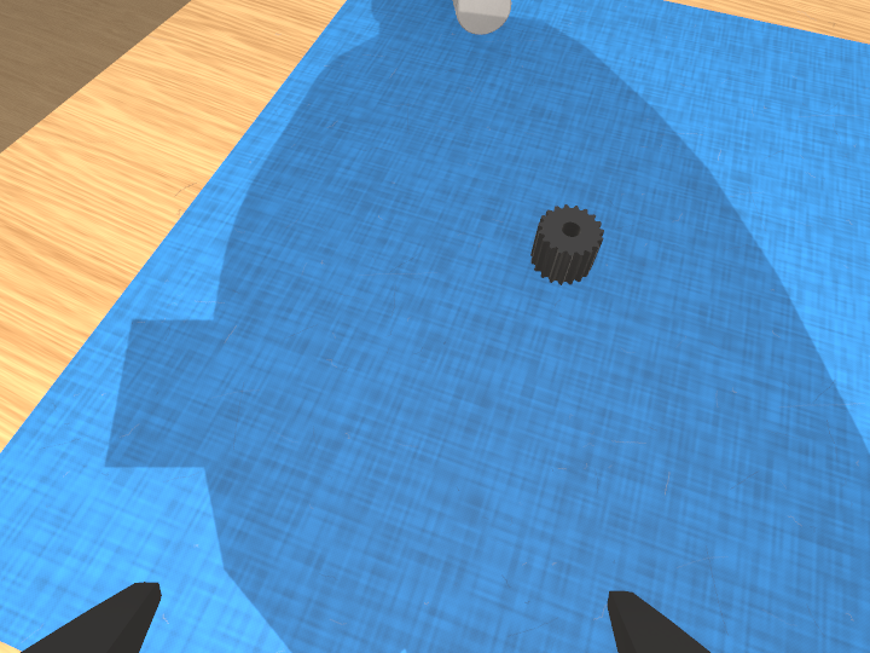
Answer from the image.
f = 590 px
Q1. how far sideways is the gear from the tool tip
Answer in a sentence.
A1. I'd say 5.4 centimeters to the right.

Q2. how far sideways is pixel <509, 393> from the tool tip
Answer in a sentence.
A2. I'd say 3.4 centimeters to the right.

Q3. how far sideways is pixel <701, 166> from the tool tip
Answer in a sentence.
A3. I'd say 12.3 centimeters to the right.

Q4. how far sideways is pixel <326, 261> from the tool tip
Answer in a sentence.
A4. I'd say 3.2 centimeters to the left.

Q5. Would the gear remain out ahead of the end effector after it moves 5 centimeters forward? Return a boolean.
A5. true

Q6. How far is it, along the gripper's heading, from the fingertips to pixel <326, 261>? Tell me briefly.
A6. Around 12.7 centimeters forward.

Q7. Tool tip moves 5 centimeters along its heading. Still short of pixel <509, 393> afterwards? Return a boolean.
A7. true

Q8. How far away along the pointing direction is pixel <701, 166> from the gripper fingertips? Tell me briefly.
A8. About 17.4 centimeters, forward only.

